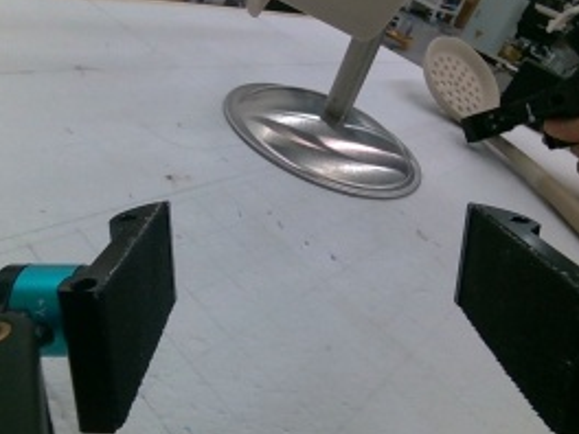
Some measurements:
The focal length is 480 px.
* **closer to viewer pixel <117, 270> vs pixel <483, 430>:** Pixel <117, 270>.
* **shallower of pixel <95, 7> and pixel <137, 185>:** Pixel <137, 185>.
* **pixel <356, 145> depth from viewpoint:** 33.3cm.
